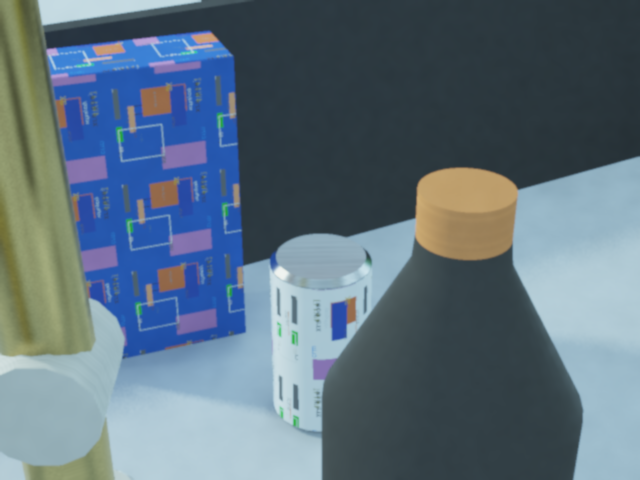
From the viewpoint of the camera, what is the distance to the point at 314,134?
0.971 metres

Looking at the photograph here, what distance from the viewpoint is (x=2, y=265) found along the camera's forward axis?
0.457 meters

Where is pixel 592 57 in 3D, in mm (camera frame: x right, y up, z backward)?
(304, 204, -1111)

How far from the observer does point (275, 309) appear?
2.104ft

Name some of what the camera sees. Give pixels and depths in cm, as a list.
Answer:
- can (314,318): 62.3 cm

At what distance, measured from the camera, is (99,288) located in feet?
2.333

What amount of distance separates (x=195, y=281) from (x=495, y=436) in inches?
18.15

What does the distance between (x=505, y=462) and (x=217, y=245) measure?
452 millimetres

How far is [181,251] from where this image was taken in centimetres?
72.1

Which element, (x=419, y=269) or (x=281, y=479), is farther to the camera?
(x=281, y=479)

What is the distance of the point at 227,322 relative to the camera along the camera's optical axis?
0.765m

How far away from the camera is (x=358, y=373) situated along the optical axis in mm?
319

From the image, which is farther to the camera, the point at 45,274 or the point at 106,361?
the point at 106,361

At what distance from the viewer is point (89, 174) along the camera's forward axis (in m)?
0.668

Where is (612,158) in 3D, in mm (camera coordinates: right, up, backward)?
(354, 99, -1202)

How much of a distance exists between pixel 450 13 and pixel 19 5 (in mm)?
645

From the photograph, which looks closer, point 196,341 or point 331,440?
point 331,440

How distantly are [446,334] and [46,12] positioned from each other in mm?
4549
